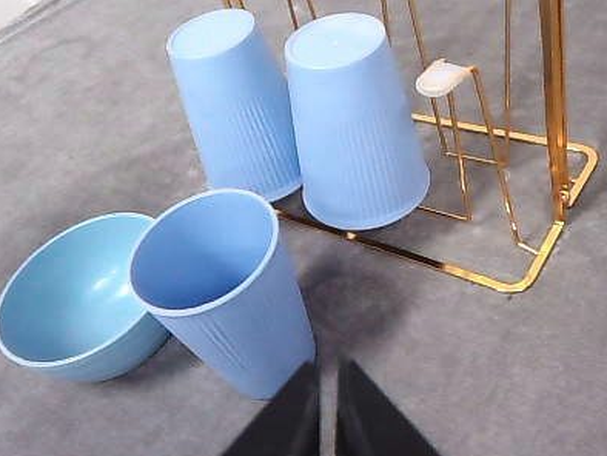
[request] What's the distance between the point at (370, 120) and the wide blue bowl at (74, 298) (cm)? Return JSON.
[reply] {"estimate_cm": 24.8}
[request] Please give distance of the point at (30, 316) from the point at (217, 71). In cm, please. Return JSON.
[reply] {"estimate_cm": 20.6}
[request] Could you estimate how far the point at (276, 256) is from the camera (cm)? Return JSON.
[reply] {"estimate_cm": 34.3}
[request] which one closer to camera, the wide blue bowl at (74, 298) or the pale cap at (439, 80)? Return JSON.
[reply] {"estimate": "pale cap"}
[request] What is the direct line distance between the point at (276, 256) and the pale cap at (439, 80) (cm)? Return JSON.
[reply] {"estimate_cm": 11.6}
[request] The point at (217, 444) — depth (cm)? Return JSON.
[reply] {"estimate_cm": 40.0}
